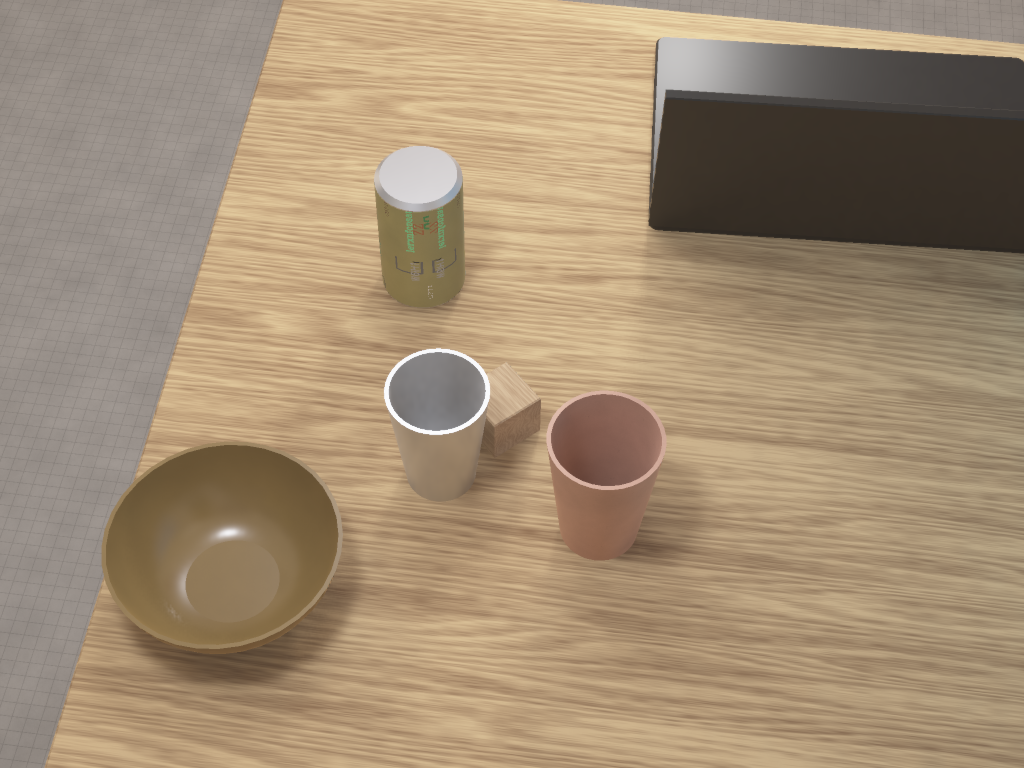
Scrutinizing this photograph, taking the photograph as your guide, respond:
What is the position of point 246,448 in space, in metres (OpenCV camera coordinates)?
(-0.187, 0.045, 1.209)

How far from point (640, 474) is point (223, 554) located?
30.1cm

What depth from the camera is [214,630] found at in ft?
3.873

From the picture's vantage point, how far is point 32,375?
2106mm

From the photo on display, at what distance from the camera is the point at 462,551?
1.225m

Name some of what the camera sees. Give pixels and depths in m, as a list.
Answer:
- cube (509, 411): 1.245 m

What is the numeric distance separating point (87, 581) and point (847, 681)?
3.432ft

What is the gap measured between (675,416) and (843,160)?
227 millimetres

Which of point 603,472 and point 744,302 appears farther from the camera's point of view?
point 744,302

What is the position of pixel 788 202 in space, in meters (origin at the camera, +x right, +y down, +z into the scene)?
(0.216, -0.142, 1.340)

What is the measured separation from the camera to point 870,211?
52.90 inches

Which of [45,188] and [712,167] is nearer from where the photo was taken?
[712,167]

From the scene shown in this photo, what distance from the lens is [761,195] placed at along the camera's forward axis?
4.373ft

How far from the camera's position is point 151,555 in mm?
1201

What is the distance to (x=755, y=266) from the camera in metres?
1.382

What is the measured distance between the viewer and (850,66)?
4.922 feet

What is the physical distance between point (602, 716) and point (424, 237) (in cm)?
37.8

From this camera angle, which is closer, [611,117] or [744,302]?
[744,302]
